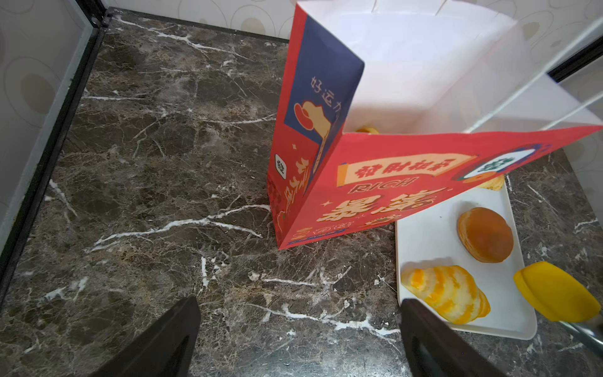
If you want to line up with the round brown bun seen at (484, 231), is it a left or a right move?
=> right
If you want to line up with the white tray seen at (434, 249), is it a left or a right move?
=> right
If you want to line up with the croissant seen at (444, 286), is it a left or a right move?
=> right
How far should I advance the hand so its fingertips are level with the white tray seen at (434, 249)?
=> roughly 24 centimetres
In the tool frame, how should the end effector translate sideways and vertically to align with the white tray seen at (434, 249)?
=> right by 25 centimetres and down by 19 centimetres
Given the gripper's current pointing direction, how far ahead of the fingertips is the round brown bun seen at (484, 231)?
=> roughly 24 centimetres
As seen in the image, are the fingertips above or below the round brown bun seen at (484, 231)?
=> below
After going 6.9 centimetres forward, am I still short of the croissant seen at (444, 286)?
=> yes
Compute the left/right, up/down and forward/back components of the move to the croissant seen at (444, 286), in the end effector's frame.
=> right by 23 centimetres, down by 19 centimetres and forward by 17 centimetres
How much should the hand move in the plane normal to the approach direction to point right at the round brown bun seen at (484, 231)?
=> right by 34 centimetres and down by 15 centimetres
